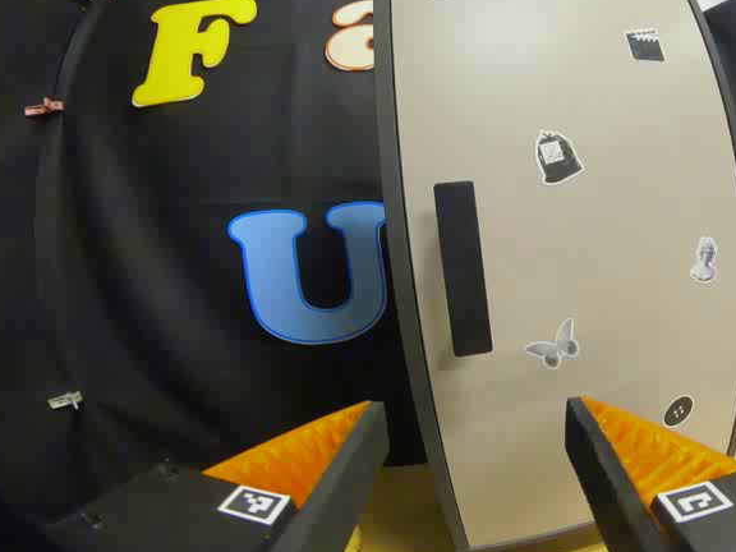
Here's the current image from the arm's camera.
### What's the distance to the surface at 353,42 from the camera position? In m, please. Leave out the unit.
0.822

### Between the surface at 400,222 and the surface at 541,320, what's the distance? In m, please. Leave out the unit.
0.150

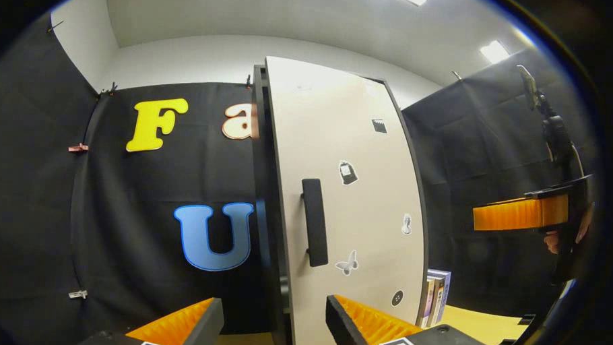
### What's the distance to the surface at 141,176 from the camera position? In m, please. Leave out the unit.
0.775

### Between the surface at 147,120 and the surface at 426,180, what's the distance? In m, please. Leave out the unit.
1.661

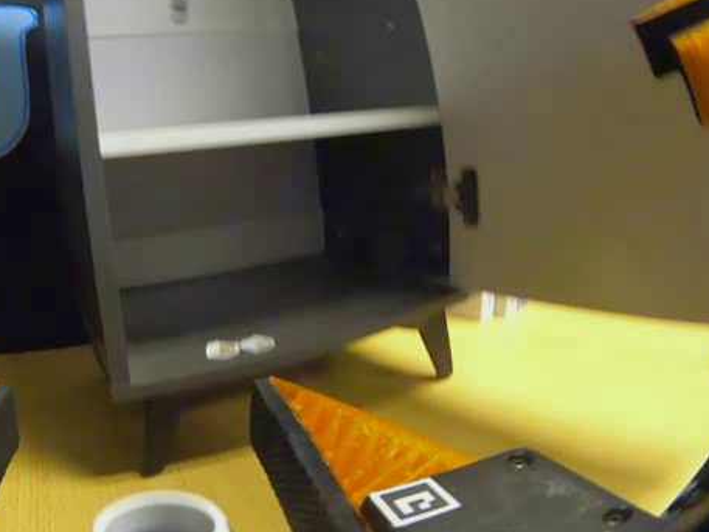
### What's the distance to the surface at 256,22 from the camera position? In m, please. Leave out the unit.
0.650

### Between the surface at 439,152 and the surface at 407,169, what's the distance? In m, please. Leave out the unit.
0.061

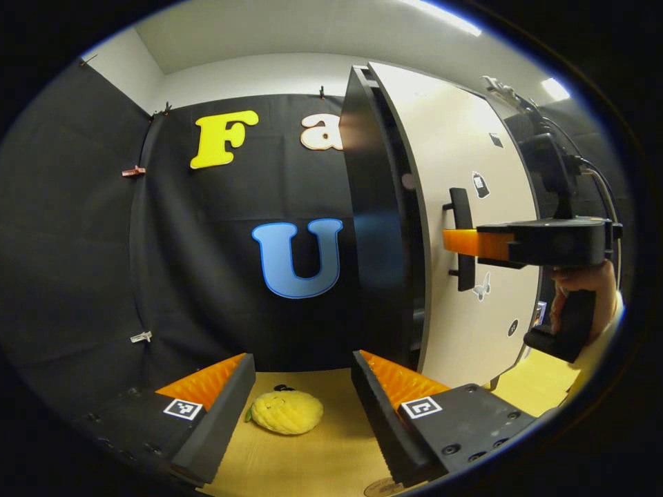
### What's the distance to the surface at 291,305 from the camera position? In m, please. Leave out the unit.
0.818

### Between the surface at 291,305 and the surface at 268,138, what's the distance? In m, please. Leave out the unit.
0.788

